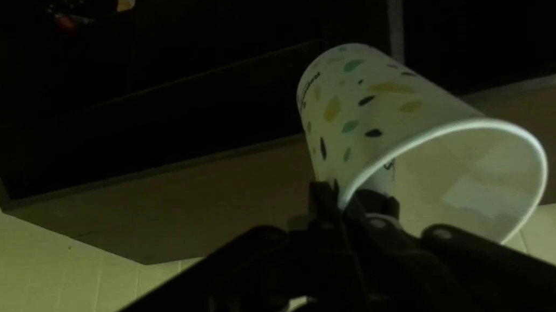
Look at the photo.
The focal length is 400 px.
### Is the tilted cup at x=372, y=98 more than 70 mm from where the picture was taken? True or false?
true

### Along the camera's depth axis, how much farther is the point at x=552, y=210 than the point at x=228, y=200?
The difference in camera distance, the point at x=552, y=210 minus the point at x=228, y=200, is 70 mm.

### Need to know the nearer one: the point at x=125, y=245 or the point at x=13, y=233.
Weighing the point at x=125, y=245 against the point at x=13, y=233 for camera distance, the nearer is the point at x=125, y=245.

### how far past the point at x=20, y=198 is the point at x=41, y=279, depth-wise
The distance from the camera to the point at x=41, y=279 exceeds that to the point at x=20, y=198 by 324 mm.

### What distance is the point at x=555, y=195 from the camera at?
The point at x=555, y=195 has a depth from the camera of 482 mm.

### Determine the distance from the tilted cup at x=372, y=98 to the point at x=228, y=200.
Taking depth into account, the tilted cup at x=372, y=98 and the point at x=228, y=200 are 292 mm apart.

